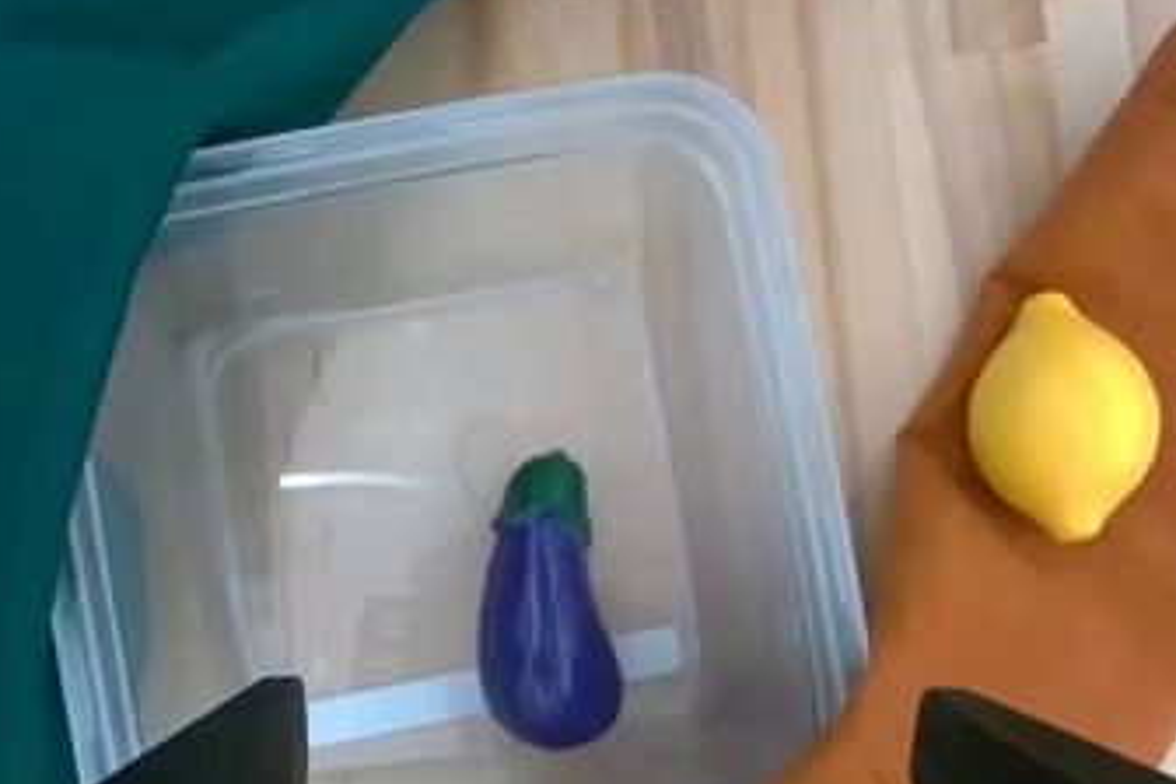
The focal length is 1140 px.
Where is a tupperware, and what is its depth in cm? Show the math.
Location: (785, 498)
Edges: (65, 575), (827, 445)
Apparent size = √((827 - 65)² + (575 - 445)²) = 773 px
Real size ≈ 16.7 cm
Depth = focal length · real size / apparent size = 1140 · 16.7 / 773 = 24.6 cm
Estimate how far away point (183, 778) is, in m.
0.082
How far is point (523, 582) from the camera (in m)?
0.279
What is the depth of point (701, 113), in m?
0.244
